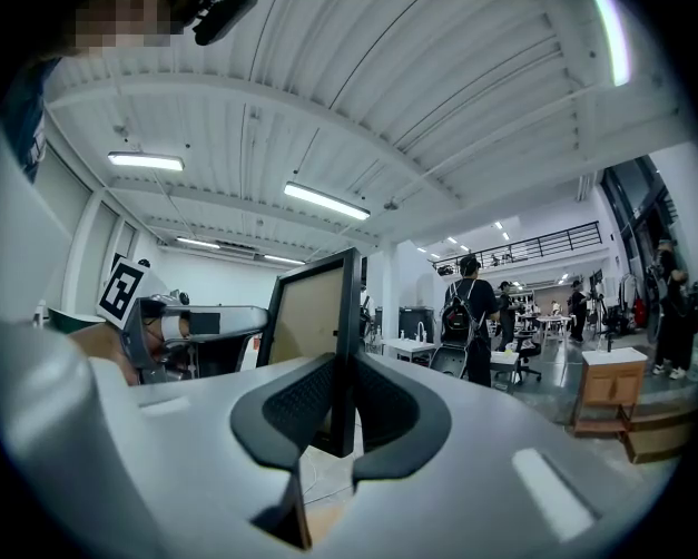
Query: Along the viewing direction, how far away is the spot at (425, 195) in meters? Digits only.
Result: 2.18
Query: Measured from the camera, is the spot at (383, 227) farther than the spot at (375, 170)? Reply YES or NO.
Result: YES.
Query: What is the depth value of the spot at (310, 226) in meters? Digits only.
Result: 2.99
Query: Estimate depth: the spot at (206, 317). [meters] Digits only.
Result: 0.13
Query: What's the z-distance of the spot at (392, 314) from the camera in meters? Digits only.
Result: 3.06
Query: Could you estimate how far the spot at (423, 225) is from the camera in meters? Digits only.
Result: 2.66
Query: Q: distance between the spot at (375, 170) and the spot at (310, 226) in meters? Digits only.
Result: 1.61
